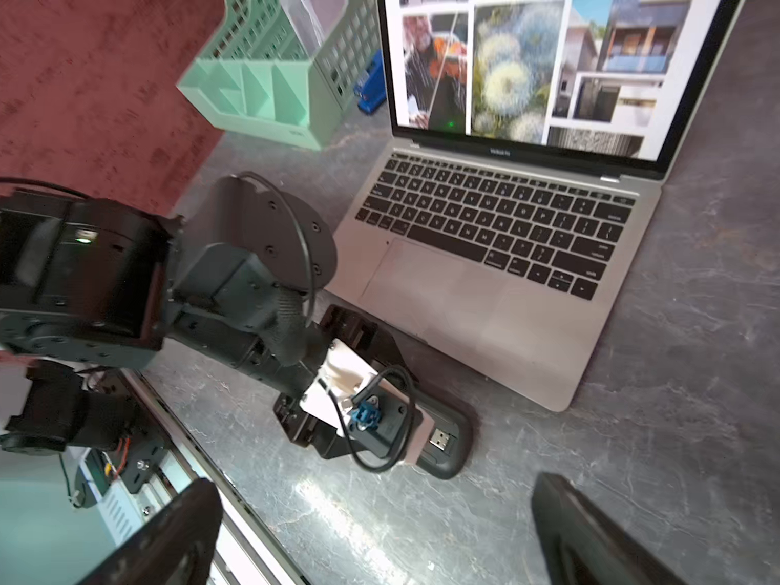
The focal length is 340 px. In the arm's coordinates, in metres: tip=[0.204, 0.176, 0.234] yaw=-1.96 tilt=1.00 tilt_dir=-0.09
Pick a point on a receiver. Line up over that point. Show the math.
Receiver: pixel (441, 441)
Spot straight below the gripper: (488, 491)
Error right in the picture ≈ -0.030 m
Error up in the picture ≈ 0.035 m
Picture right, in the arm's axes = (cos(yaw), sin(yaw)) = (cos(-1.96), sin(-1.96)) = (-0.379, -0.925)
Picture up, in the arm's axes = (-sin(yaw), cos(yaw)) = (0.925, -0.379)
Move = error right × picture right + error up × picture up = -0.030 × (-0.379, -0.925) + 0.035 × (0.925, -0.379) = (0.044, 0.014) m
Target = tip + move = (0.204, 0.176) + (0.044, 0.014) = (0.248, 0.190) m
Length of the move = √(0.044² + 0.014²) = 0.046 m
Lined up before the move (within 0.02 m)? 0.046 ≥ 0.02, so no
